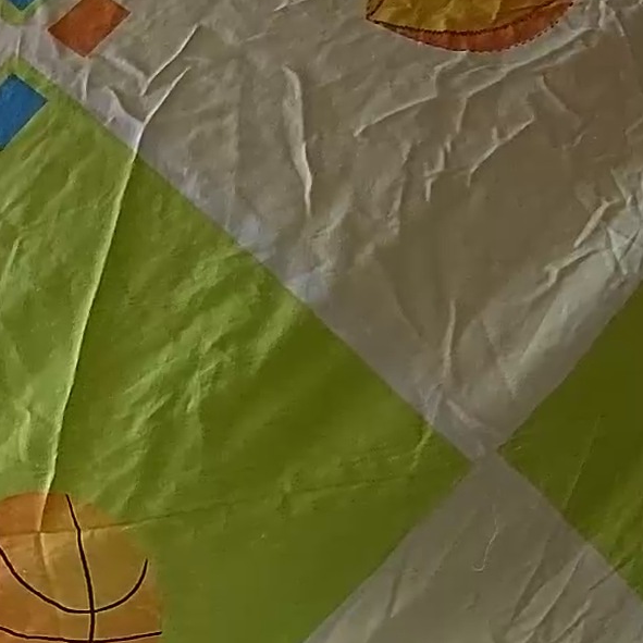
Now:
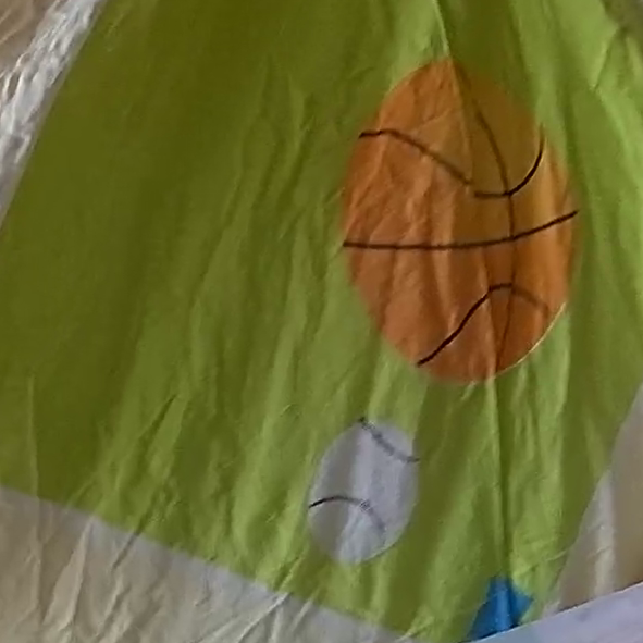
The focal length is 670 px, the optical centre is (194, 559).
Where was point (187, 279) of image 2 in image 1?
out of view
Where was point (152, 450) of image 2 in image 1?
out of view
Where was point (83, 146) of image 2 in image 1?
out of view
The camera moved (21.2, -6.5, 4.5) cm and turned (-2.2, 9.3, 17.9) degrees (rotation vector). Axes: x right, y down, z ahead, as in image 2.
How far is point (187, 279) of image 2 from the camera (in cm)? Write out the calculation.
Same point in image 1: out of view, so can't triangulate
Depth ≈ 29.3 cm
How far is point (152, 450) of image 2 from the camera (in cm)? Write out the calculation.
Same point in image 1: out of view, so can't triangulate
Depth ≈ 32.2 cm
